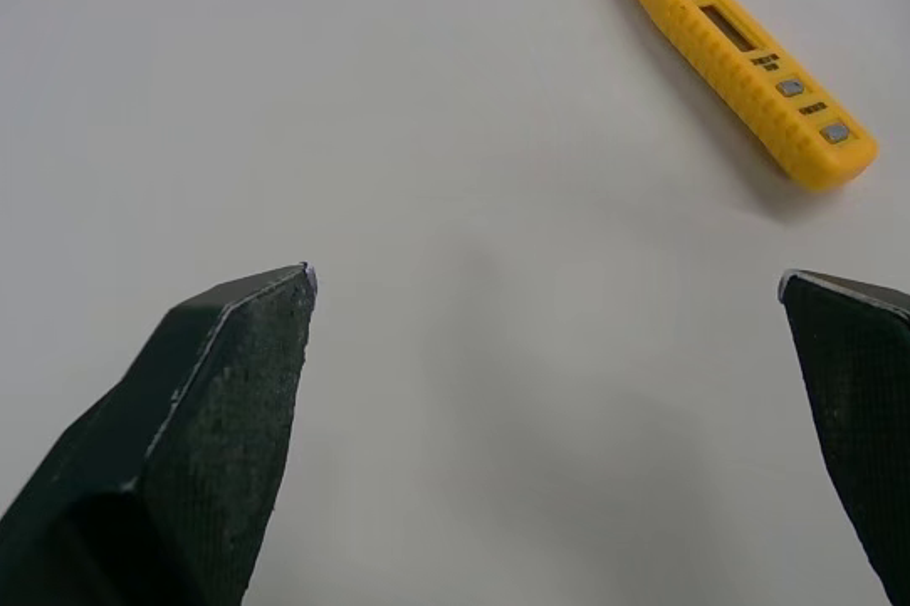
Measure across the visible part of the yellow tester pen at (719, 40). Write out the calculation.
True size ≈ 1.9 cm
Endpoints: (693, 67), (747, 14)
Size in pixels = √((747 - 693)² + (67 - 14)²) = 76 px
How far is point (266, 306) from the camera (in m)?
0.08
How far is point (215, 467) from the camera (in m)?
0.07
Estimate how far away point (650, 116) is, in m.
0.16
